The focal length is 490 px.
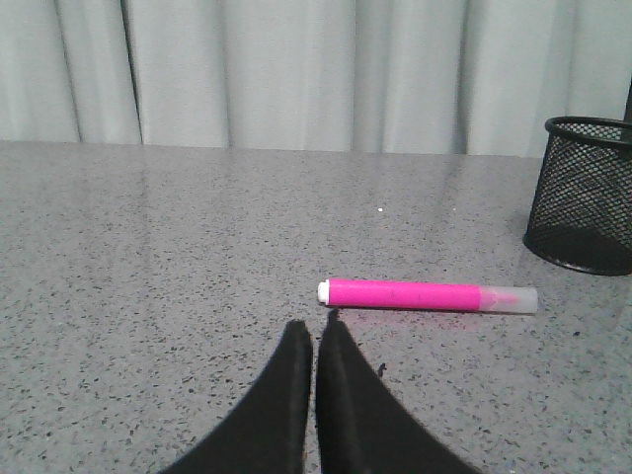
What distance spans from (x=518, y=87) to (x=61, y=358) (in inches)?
23.00

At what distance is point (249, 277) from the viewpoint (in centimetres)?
32.3

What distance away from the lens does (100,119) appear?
0.599 m

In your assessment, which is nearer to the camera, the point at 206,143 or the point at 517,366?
the point at 517,366

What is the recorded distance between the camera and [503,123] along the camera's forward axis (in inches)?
25.26

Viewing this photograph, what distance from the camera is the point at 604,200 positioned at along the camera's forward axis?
334mm

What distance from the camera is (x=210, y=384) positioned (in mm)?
231

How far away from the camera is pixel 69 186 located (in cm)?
46.7

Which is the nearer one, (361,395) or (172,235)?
(361,395)

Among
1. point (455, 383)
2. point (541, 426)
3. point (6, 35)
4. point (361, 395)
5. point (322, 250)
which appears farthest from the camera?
point (6, 35)

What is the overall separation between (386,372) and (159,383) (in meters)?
0.110

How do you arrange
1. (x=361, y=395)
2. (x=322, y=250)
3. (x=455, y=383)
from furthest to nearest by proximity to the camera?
(x=322, y=250) > (x=455, y=383) > (x=361, y=395)

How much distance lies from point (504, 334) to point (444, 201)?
0.711ft

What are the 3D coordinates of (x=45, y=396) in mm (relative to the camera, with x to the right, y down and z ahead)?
(-121, 80, 220)

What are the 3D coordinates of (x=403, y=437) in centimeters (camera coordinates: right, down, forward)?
(1.2, 3.1, 6.9)

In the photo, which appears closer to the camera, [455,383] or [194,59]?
[455,383]

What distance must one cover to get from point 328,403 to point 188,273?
253 mm

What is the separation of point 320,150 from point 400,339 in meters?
0.399

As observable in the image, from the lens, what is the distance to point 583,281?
1.114 ft

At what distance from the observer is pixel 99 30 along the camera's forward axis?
548 millimetres

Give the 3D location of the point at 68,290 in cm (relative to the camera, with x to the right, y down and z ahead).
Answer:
(-15.1, 4.5, 29.9)

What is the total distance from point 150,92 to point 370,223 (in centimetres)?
33.2

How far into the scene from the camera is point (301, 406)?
3.02 inches
